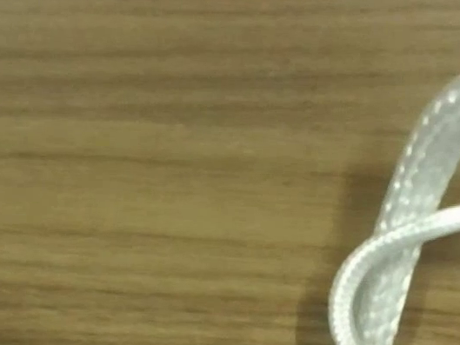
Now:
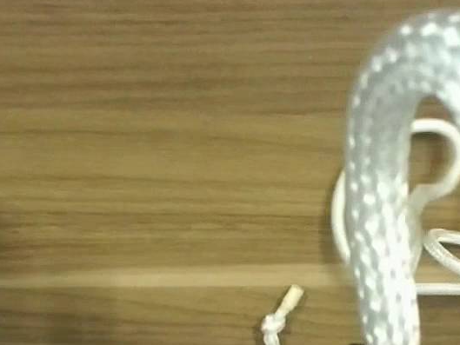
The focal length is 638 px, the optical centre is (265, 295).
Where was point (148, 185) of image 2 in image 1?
[205, 250]
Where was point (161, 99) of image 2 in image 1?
[235, 106]
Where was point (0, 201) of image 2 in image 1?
out of view
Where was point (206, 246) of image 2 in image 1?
out of view
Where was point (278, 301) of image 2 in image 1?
out of view
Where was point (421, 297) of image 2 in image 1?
out of view
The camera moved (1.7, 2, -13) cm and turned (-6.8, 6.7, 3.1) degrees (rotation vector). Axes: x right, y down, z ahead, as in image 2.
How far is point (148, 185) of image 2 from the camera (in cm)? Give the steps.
Same point in image 1: (205, 250)
Lens distortion: small
Corrected for the turn = (205, 250) rotated by (6.8, -6.7, -3.1) degrees = (122, 177)
Disparity in x = 122 - 148 = -26 px
Pixels from centre = 122 - 265 = -143 px
Depth = (focal length · move right - pixels from centre · move ahead) / disparity = (638 · 1.7 - (-143) · (-13)) / (-26) = (1084.6 - 1859) / (-26) = -774.4 / (-26) = 29.8 cm
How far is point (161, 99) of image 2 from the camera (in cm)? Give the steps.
Same point in image 1: (235, 106)
Lens distortion: small
Corrected for the turn = (235, 106) rotated by (6.8, -6.7, -3.1) degrees = (143, 21)
Disparity in y = 21 - 99 = -78 px
Pixels from centre = 21 - 295 = -274 px
Depth = (focal length · move down - pixels from centre · move ahead) / disparity = (638 · 2 - (-274) · (-13)) / (-78) = (1276 - 3562) / (-78) = -2286 / (-78) = 29.3 cm
